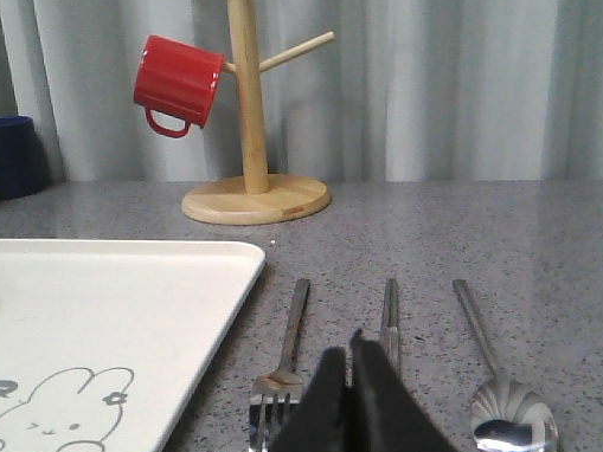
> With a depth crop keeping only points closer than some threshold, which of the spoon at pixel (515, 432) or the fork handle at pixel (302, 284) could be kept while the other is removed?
the spoon
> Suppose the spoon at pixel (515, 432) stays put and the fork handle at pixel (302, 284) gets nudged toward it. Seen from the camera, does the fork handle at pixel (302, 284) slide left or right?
right
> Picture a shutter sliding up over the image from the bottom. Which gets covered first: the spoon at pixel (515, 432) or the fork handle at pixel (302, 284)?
the spoon
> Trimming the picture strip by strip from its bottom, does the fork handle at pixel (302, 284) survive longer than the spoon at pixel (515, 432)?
yes
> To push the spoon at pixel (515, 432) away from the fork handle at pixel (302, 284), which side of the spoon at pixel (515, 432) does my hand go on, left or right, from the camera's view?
left
